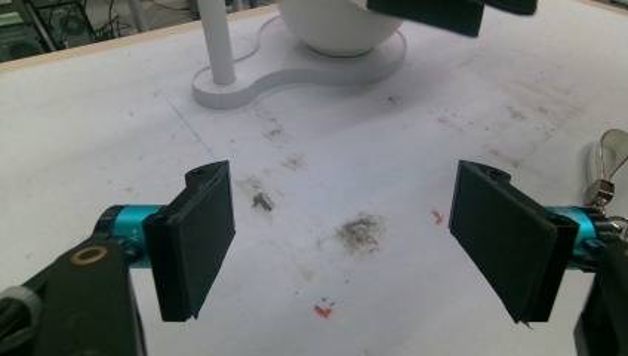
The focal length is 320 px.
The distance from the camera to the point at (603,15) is 49.9 centimeters.
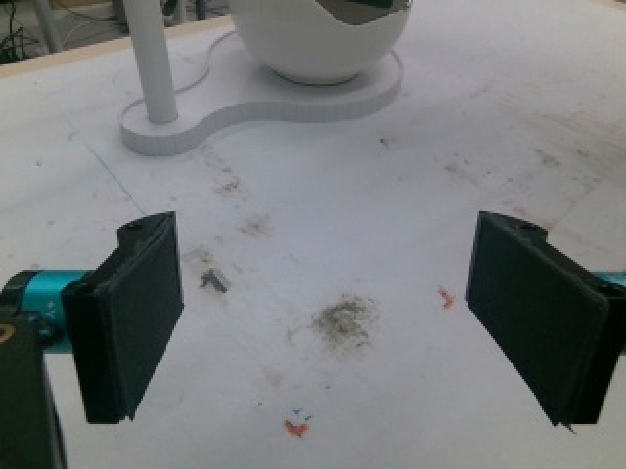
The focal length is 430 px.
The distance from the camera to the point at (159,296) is 8.9 centimeters.
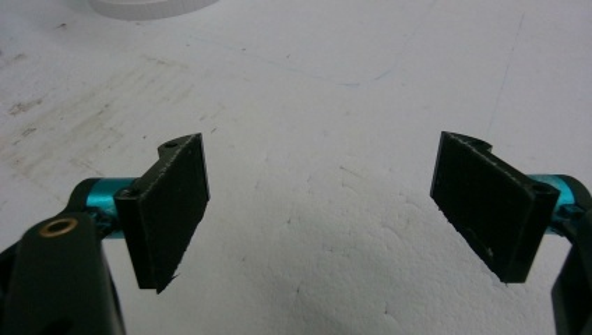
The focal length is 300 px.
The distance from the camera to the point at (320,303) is 12.8 centimeters.
